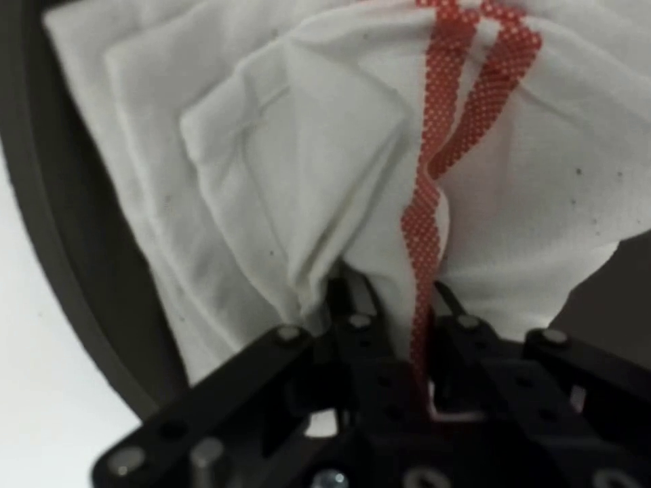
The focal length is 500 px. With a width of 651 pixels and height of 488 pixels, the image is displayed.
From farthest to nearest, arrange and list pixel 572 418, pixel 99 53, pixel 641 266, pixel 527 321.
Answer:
pixel 641 266 > pixel 527 321 > pixel 99 53 > pixel 572 418

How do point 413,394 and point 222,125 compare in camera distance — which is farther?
point 222,125

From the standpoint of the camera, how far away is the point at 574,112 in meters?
0.14

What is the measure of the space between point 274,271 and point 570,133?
0.09 m

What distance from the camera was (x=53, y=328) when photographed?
194 millimetres

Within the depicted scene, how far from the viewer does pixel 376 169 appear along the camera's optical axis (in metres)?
0.14

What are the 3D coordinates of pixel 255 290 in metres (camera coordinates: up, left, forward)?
(-0.015, 0.022, 0.159)

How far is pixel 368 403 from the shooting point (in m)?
0.09

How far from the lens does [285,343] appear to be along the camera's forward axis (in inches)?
4.57

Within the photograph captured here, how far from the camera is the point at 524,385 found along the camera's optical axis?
0.330ft

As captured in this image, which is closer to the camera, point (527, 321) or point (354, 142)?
point (354, 142)

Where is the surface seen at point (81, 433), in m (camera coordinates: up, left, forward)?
(-0.091, 0.117, 0.230)

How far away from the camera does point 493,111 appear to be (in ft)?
0.47

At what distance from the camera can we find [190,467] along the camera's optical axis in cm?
8.1

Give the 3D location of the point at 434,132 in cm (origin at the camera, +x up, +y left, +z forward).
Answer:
(3.0, -2.9, 13.8)

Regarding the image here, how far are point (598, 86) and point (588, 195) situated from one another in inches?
1.18

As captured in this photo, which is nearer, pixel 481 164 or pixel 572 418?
pixel 572 418

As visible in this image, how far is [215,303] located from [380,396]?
0.254 feet

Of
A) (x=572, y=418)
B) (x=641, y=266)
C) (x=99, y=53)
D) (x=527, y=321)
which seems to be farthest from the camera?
(x=641, y=266)

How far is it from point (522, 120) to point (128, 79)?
110mm

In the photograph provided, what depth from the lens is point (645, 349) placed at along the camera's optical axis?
21.5 cm

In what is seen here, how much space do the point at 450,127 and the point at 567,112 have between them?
0.105 ft

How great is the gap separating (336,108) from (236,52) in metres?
0.03
